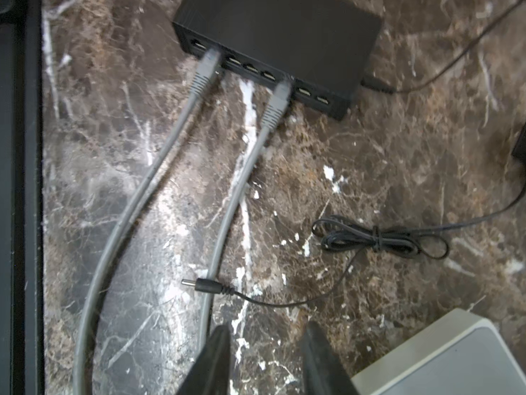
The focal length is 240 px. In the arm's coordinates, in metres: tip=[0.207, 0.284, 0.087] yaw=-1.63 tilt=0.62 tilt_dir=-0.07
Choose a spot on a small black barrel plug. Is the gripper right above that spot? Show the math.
Small black barrel plug: pixel (202, 285)
Spot straight below the gripper: (264, 292)
Error right in the image ≈ -0.042 m
Error up in the image ≈ 0.006 m
Image right, in the arm's axes = (cos(yaw), sin(yaw)) = (cos(-1.63), sin(-1.63)) = (-0.059, -0.998)
Image up, in the arm's axes = (-sin(yaw), cos(yaw)) = (0.998, -0.059)
Move = error right * image right + error up * image up = -0.042 * (-0.059, -0.998) + 0.006 * (0.998, -0.059) = (0.008, 0.042) m
New position = tip + move = (0.207, 0.284) + (0.008, 0.042) = (0.215, 0.326) m
Distance to move = sqrt(0.008^2 + 0.042^2) = 0.043 m
Lined up (within 0.02 m)? 0.043 >= 0.02, so no
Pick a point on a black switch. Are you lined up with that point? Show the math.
Black switch: pixel (276, 43)
Spot straight below the gripper: (264, 292)
Error right in the image ≈ 0.010 m
Error up in the image ≈ 0.162 m
Image right, in the arm's axes = (cos(yaw), sin(yaw)) = (cos(-1.63), sin(-1.63)) = (-0.059, -0.998)
Image up, in the arm's axes = (-sin(yaw), cos(yaw)) = (0.998, -0.059)
Move = error right * image right + error up * image up = 0.010 * (-0.059, -0.998) + 0.162 * (0.998, -0.059) = (0.161, -0.020) m
New position = tip + move = (0.207, 0.284) + (0.161, -0.020) = (0.368, 0.264) m
Distance to move = sqrt(0.161^2 + (-0.020)^2) = 0.162 m
Lined up (within 0.02 m)? 0.162 >= 0.02, so no
